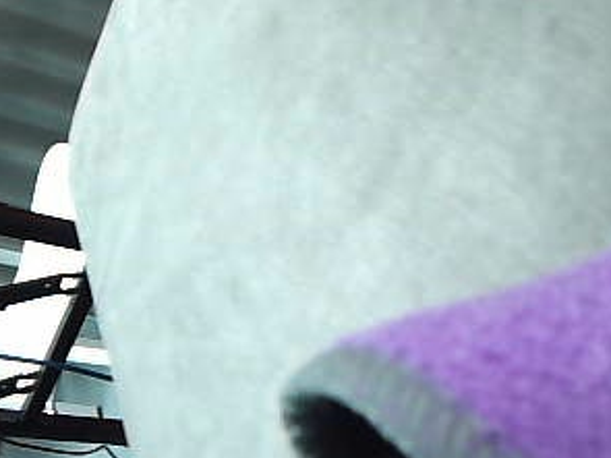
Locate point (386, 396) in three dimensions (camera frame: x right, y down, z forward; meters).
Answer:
(0.007, 0.014, 0.078)

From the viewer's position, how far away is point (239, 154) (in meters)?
0.37

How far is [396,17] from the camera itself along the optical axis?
291 mm

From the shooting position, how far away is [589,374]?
7.8 cm

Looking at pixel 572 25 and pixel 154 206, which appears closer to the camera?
pixel 572 25

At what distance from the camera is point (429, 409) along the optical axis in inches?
2.96

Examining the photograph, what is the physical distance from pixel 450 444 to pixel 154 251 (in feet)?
1.21

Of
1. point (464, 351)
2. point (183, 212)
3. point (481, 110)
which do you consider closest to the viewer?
point (464, 351)

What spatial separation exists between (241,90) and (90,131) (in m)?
0.21

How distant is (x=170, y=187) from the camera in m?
0.43

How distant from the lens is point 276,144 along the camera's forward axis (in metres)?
0.35

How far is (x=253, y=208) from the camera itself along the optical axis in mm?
350

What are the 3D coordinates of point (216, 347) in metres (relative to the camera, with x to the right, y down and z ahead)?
(-0.033, 0.044, 0.353)

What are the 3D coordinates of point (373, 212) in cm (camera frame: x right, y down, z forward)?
(2.0, -0.5, 27.8)

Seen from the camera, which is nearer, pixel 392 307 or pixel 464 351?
pixel 464 351

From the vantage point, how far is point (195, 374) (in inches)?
14.27

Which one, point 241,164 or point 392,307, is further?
point 241,164

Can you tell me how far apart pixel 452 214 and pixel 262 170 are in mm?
123

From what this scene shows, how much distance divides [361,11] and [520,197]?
0.380 ft

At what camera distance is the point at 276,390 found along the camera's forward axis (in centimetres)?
30.4

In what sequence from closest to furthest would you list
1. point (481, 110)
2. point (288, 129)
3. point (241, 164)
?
point (481, 110) → point (288, 129) → point (241, 164)
